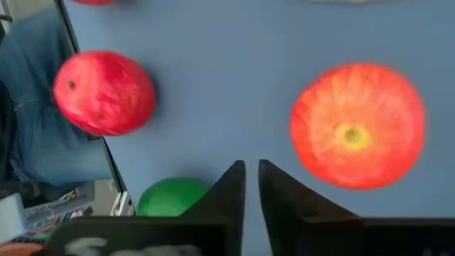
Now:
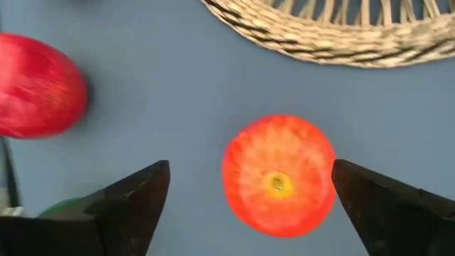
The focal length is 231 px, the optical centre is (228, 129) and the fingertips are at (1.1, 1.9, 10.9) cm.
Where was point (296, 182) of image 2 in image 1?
[373, 130]
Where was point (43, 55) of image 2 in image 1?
[116, 63]
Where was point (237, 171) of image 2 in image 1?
[306, 130]
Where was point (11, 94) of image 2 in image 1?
[100, 100]
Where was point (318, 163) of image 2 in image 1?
[396, 106]
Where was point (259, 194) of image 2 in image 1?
[332, 149]
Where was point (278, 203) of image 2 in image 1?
[355, 155]
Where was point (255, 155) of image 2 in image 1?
[323, 110]
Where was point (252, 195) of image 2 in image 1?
[326, 151]
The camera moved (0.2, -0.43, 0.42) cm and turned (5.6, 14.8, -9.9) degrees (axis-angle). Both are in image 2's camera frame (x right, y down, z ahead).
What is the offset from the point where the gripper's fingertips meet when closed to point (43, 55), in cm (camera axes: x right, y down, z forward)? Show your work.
Same point in image 1: (116, 63)
Lens distortion: small
Without the rotation = (116, 63) rotated by (-5.6, -14.8, 9.9) degrees = (49, 51)
Disparity in x = 49 − 43 = 6 px, too small to triangulate
Depth ≈ 16.4 cm
Right of the camera ≈ -13.3 cm
Down from the camera ≈ -5.3 cm
Offset = (right, down, depth) − fingertips = (-13.3, -5.3, 16.4) − (1.1, 1.9, 10.9) = (-14.4, -7.2, 5.5) cm
If I closed now, would that point be between the fingertips? no
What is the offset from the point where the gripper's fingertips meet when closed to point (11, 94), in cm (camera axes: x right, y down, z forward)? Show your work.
Same point in image 1: (100, 100)
Lens distortion: small
Without the rotation = (100, 100) rotated by (-5.6, -14.8, 9.9) degrees = (17, 88)
Disparity in x = 17 − 11 = 6 px, too small to triangulate
Depth ≈ 14.9 cm
Right of the camera ≈ -14.2 cm
Down from the camera ≈ -2.2 cm
Offset = (right, down, depth) − fingertips = (-14.2, -2.2, 14.9) − (1.1, 1.9, 10.9) = (-15.3, -4.1, 4.0) cm
If I closed now, would that point be between the fingertips? no
